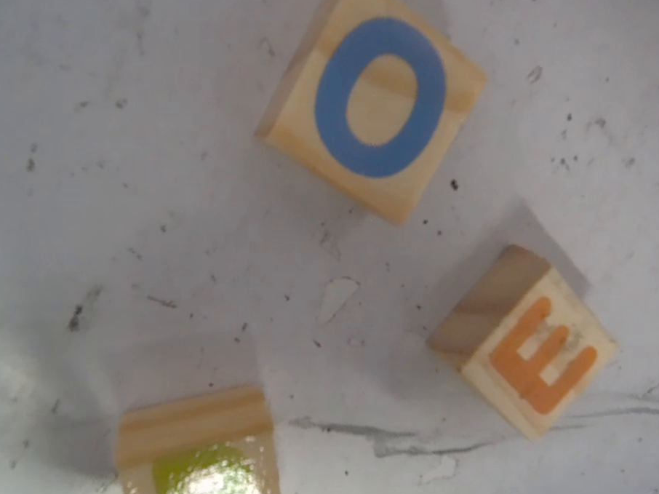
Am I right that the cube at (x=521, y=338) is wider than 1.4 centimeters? Yes
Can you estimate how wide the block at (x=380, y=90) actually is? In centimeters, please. 3.1 centimeters
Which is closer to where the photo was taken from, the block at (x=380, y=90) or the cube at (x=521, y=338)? The block
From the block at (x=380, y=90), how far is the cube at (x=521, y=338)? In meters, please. 0.059 meters
